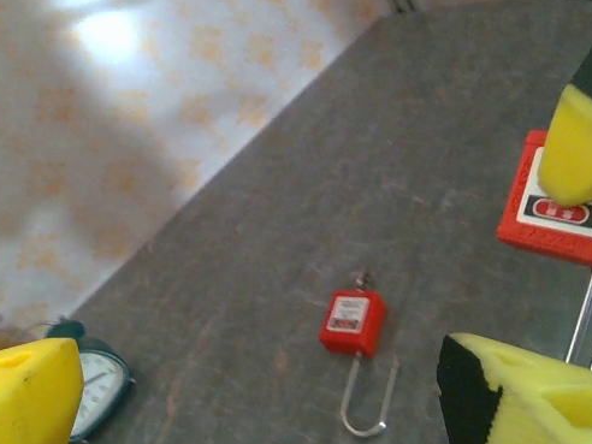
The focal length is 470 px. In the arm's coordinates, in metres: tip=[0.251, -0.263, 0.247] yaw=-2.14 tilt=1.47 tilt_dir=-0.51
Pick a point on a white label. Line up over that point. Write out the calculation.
White label: pixel (347, 317)
Spot straight below the gripper: below the image
Error right in the image ≈ -0.039 m
Error up in the image ≈ 0.192 m
Image right, in the arm's axes = (cos(yaw), sin(yaw)) = (cos(-2.14), sin(-2.14)) = (-0.539, -0.842)
Image up, in the arm's axes = (-sin(yaw), cos(yaw)) = (0.842, -0.539)
Move = error right × image right + error up × image up = -0.039 × (-0.539, -0.842) + 0.192 × (0.842, -0.539) = (0.183, -0.071) m
Target = tip + move = (0.251, -0.263) + (0.183, -0.071) = (0.434, -0.334) m
Distance to move = √(0.183² + (-0.071)²) = 0.196 m
Lined up before moving (within 0.02 m)? 0.196 ≥ 0.02, so no
